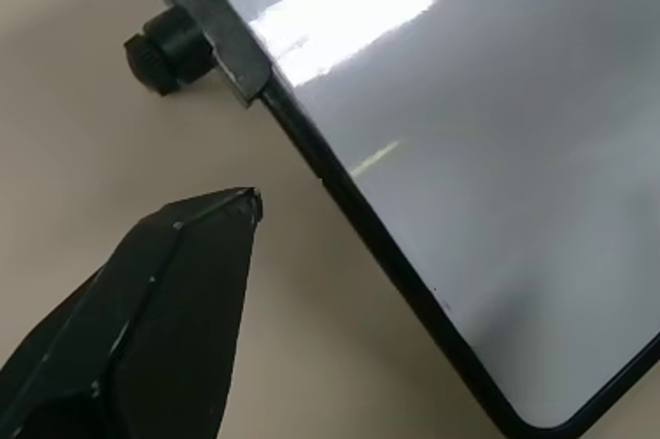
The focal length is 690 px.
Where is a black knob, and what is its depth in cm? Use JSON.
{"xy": [172, 53], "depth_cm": 12.3}
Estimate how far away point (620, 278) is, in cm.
14.7
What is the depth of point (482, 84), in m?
0.143
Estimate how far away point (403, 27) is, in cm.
13.9
